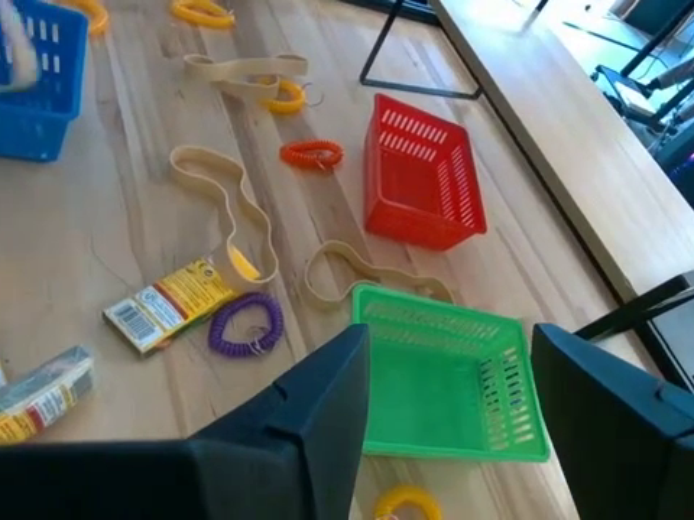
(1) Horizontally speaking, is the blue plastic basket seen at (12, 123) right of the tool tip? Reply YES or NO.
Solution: NO
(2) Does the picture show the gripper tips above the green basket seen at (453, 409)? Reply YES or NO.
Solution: YES.
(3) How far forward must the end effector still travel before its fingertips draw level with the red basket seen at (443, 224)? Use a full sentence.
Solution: Looking down the gripper's axis, the fingertips are behind the red basket seen at (443, 224) by 31.7 centimetres.
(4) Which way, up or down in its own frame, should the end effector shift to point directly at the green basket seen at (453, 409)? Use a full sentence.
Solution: For pointing at the green basket seen at (453, 409), the required vertical shift in the tool frame is down.
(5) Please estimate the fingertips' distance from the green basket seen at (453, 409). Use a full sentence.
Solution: The distance separating the green basket seen at (453, 409) from the fingertips is 29.1 centimetres.
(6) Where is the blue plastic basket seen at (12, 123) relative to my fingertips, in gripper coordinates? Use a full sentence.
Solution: The fingertips will meet the blue plastic basket seen at (12, 123) after a gripper-frame move of 26.3 centimetres to the left, 3.3 centimetres up and 20.3 centimetres forward.
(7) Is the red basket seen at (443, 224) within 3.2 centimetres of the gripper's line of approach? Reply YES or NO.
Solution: NO
